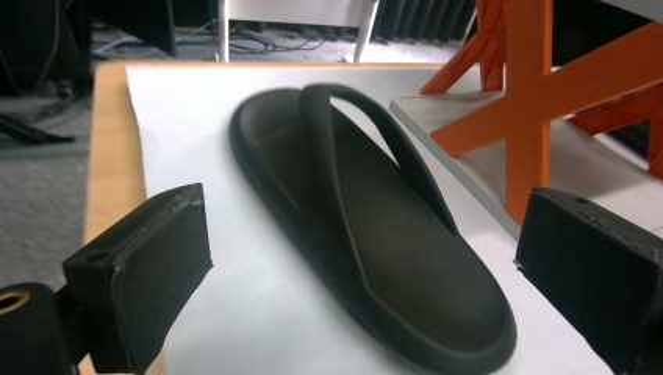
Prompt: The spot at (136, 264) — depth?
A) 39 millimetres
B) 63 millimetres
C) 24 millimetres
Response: B

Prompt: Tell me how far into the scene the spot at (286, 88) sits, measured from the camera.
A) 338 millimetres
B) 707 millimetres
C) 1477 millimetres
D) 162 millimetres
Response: A

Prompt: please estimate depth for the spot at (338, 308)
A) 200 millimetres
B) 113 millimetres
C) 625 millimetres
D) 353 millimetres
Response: A

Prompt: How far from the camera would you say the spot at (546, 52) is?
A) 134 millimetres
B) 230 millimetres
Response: B

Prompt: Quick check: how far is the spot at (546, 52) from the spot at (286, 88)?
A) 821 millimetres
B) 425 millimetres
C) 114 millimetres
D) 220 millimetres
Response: D

